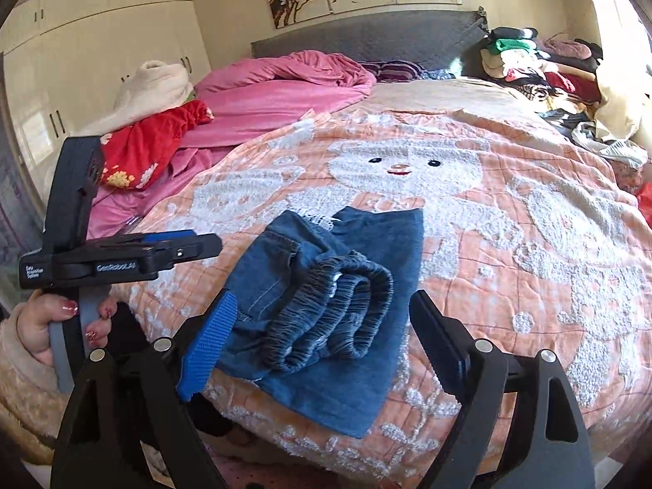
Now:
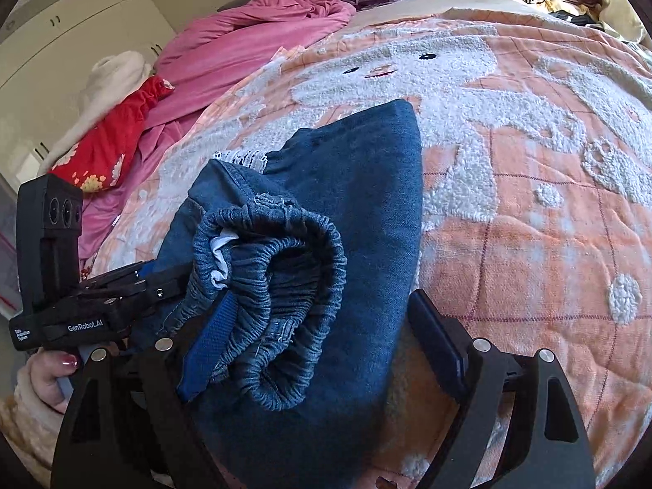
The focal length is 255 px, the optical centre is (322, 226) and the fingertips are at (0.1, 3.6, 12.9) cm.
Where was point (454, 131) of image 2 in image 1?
[441, 229]
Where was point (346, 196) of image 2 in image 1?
[384, 257]
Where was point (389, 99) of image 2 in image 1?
[404, 197]
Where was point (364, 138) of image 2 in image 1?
[396, 228]
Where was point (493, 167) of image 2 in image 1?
[459, 253]
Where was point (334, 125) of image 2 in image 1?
[379, 216]
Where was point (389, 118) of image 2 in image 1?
[412, 220]
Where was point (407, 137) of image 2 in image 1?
[419, 232]
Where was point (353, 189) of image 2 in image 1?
[386, 254]
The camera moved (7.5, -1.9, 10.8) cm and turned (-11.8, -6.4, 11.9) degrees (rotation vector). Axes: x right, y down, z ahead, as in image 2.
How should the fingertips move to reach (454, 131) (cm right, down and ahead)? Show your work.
Match in image 1: (441, 229)
Lens distortion: too large to triangulate
Depth ~ 15.2 cm
Right of the camera ~ 9.2 cm
Down from the camera ~ -6.7 cm
From the fingertips = (right, down, depth) - fingertips = (9.2, -6.7, 15.2) - (0.1, 3.6, 12.9) = (9.1, -10.3, 2.3) cm
Between the fingers? no
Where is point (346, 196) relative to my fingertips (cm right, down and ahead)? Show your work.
Match in image 1: (384, 257)
Lens distortion: small
With the camera's turn undone = (384, 257) rotated by (11.8, 6.4, -11.9) degrees = (415, 188)
Shift in x = 415 - 346 = 69 px
Pixels from centre = 415 - 322 = 93 px
Depth = (focal length * move right - pixels from centre * move ahead) / shift = (255 * 7.5 - 93 * 10.8) / 69 = (1912.5 - 1004.4) / 69 = 908.1 / 69 = 13.2 cm
Right of the camera = (x - centre x) * depth / focal length = (346 - 322) * 13.2 / 255 = 1.2 cm
Down from the camera = (y - centre y) * depth / focal length = (196 - 226) * 13.2 / 255 = -1.6 cm
From the fingertips = (right, down, depth) - fingertips = (1.2, -1.6, 13.2) - (0.1, 3.6, 12.9) = (1.1, -5.2, 0.3) cm
Between the fingers? no
